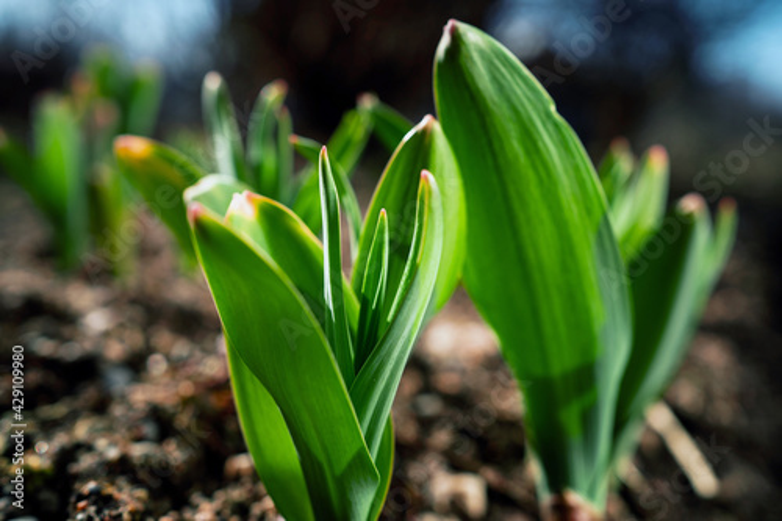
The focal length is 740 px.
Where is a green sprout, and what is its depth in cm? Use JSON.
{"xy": [571, 266], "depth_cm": 16.2}
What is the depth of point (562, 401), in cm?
17.7
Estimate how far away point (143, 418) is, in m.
0.204
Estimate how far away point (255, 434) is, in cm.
14.9
